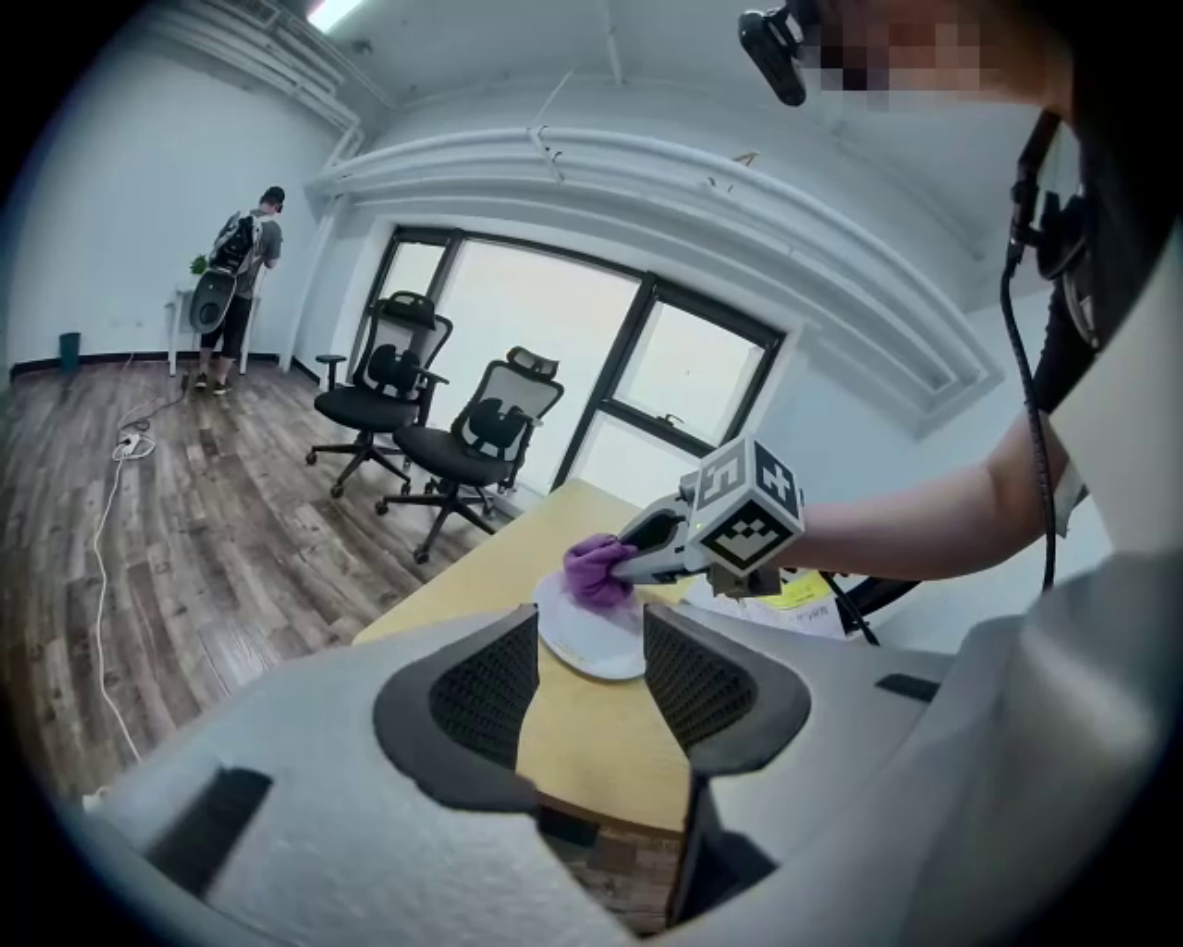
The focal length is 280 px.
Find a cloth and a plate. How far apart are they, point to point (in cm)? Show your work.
Cloth: at (588, 561), depth: about 29.4 cm
Plate: at (601, 642), depth: about 26.8 cm
Gap across the image: about 8.4 cm
Depth gap = 29.4 - 26.8 = 2.6 cm
Distance = sqrt(gap across the image^2 + depth gap^2) = sqrt(8.4^2 + 2.6^2) = 8.8 cm
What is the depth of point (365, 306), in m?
2.085
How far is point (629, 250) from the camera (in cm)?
139.0
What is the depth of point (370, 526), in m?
1.141
